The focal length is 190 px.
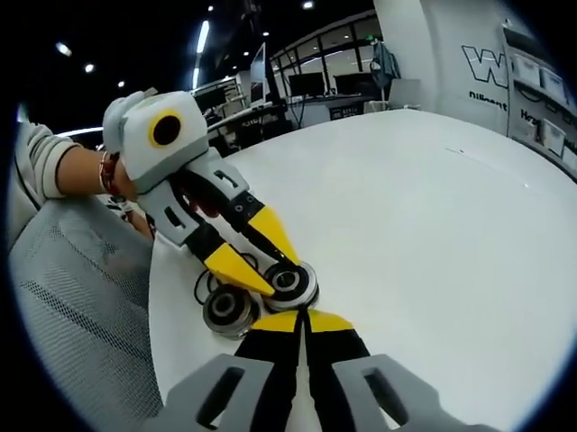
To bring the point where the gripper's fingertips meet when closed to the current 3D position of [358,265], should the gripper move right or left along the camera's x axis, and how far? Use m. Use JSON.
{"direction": "right", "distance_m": 0.046}

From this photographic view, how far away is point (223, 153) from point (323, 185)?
3.329 meters

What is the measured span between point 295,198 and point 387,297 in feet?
0.559

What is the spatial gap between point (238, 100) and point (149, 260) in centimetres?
400.0

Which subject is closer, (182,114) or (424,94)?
(182,114)

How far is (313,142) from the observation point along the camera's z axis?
44.7cm

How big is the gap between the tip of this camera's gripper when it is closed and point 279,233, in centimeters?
5.7

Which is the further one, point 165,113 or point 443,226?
point 443,226

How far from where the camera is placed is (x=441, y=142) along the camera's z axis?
1.109 ft

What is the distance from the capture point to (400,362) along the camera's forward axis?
81 mm

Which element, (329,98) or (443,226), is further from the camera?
(329,98)

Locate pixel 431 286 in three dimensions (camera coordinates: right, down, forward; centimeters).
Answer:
(10.3, 5.0, 11.4)

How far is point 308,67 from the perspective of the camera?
3139 millimetres

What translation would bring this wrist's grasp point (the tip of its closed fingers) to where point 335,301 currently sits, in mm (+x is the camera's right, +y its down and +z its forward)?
(24, -4, 3)

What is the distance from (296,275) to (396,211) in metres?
0.132

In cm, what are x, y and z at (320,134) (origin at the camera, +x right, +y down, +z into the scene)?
(6.8, -25.0, 50.5)

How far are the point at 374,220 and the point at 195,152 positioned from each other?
0.585ft

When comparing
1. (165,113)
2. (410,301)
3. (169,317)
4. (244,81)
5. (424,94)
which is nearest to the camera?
(165,113)

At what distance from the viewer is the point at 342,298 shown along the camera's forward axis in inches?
5.09

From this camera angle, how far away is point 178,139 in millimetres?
103

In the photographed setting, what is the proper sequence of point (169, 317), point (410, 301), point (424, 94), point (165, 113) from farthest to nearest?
point (424, 94), point (169, 317), point (410, 301), point (165, 113)

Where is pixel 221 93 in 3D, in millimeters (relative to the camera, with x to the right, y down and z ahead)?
(-1387, -2370, 2737)

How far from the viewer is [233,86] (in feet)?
11.586

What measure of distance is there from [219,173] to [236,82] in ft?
16.268

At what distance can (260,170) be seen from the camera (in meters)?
0.365

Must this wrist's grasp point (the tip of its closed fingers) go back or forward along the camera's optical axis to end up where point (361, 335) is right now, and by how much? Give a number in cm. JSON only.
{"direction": "back", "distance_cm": 2.2}

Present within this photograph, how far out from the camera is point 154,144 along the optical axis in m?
0.089
